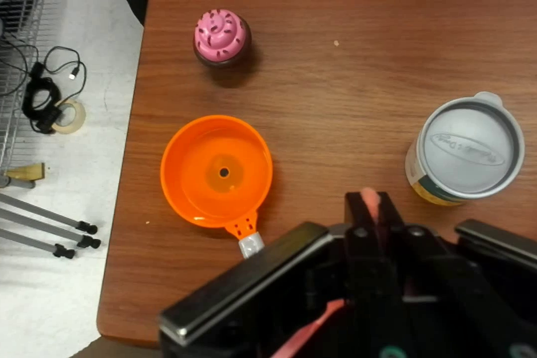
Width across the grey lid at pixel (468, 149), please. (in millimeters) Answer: Just about 66 millimeters.
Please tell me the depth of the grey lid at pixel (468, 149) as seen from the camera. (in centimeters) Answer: 24.3 centimeters from the camera.
